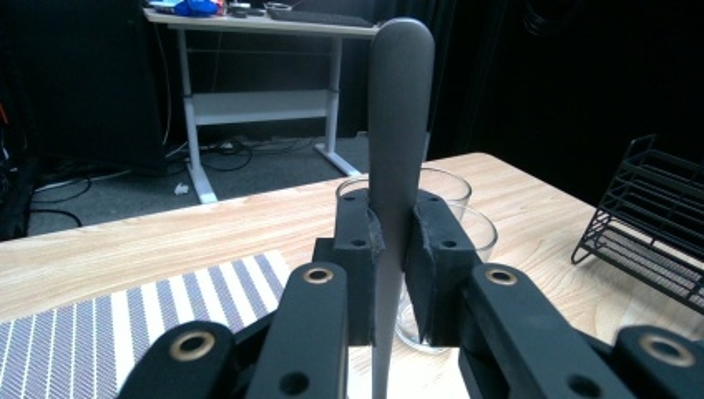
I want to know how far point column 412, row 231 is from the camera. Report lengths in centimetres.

About 10.3 cm.

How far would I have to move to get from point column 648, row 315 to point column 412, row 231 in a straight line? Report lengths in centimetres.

About 46.3 cm.

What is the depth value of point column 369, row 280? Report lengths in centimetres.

About 8.1 cm.

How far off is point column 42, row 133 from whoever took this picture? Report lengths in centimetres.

About 144.9 cm.

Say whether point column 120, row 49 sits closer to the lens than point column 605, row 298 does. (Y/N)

N.

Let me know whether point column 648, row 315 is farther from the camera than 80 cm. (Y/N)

N.

